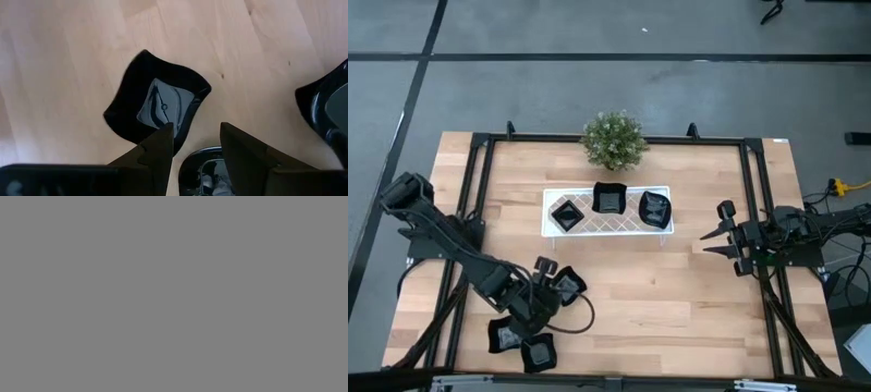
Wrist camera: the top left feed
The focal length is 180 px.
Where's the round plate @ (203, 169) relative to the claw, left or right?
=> right
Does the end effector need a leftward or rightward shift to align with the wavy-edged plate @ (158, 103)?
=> left
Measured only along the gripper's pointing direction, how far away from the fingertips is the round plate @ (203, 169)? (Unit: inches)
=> approximately 2.1 inches
